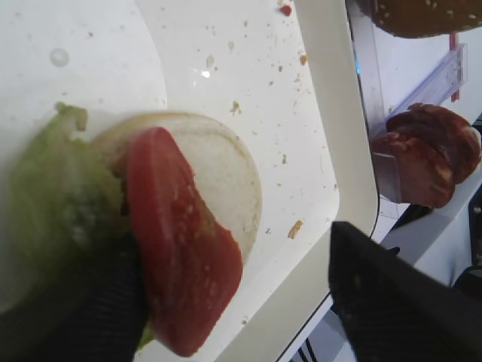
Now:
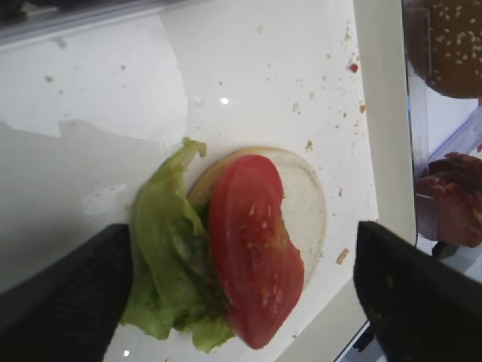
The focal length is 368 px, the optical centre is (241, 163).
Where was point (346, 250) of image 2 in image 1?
[299, 222]
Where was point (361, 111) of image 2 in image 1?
[302, 63]
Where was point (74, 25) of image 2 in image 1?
out of view
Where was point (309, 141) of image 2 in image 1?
[234, 102]
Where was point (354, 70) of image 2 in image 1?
[286, 13]
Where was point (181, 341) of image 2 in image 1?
hidden
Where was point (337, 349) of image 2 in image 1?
[291, 332]
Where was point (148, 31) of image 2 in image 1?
out of view
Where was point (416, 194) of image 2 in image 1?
[375, 154]
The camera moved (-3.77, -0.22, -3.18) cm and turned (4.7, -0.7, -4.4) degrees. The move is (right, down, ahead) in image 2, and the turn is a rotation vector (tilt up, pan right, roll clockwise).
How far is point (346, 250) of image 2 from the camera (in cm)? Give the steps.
Match in image 1: (299, 222)
Lens distortion: small
Without the rotation = (299, 222) rotated by (-4.7, 0.7, 4.4) degrees = (299, 258)
Parallax in x = 299 - 346 = -47 px
Pixels from centre = 299 - 241 = 58 px
Depth = (focal length * move right - pixels from centre * move ahead) / parallax = (368 * (-3.77) - 58 * (-3.18)) / (-47) = (-1387.36 - (-184.44)) / (-47) = -1202.92 / (-47) = 25.6 cm
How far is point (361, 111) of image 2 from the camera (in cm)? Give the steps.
Match in image 1: (302, 63)
Lens distortion: small
Without the rotation = (302, 63) rotated by (-4.7, 0.7, 4.4) degrees = (312, 100)
Parallax in x = 312 - 361 = -49 px
Pixels from centre = 312 - 241 = 71 px
Depth = (focal length * move right - pixels from centre * move ahead) / parallax = (368 * (-3.77) - 71 * (-3.18)) / (-49) = (-1387.36 - (-225.78)) / (-49) = -1161.58 / (-49) = 23.7 cm
